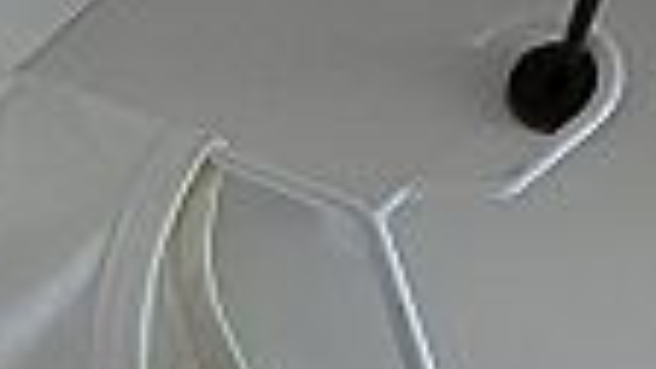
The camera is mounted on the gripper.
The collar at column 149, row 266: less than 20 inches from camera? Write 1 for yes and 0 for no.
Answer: 1
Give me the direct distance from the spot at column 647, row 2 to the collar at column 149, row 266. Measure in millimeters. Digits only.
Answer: 278
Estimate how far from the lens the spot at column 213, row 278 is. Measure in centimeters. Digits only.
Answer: 24.3
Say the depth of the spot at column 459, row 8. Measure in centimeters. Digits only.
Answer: 30.1
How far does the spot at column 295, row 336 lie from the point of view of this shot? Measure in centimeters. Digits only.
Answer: 24.8
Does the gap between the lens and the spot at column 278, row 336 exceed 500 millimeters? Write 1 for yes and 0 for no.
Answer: 0
